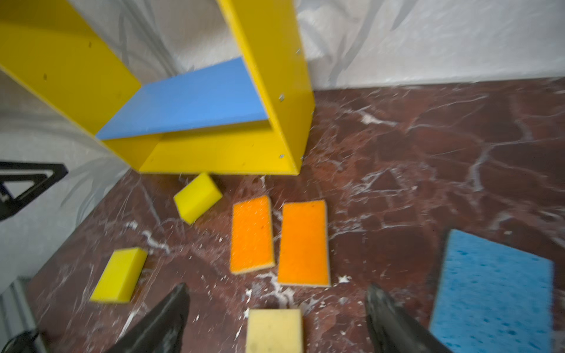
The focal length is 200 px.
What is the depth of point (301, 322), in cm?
23.8
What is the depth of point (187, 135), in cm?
60.7
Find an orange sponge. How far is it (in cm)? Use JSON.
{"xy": [303, 261], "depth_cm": 27.5}
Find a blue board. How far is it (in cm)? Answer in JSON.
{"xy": [491, 314], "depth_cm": 19.3}
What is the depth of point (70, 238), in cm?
54.4
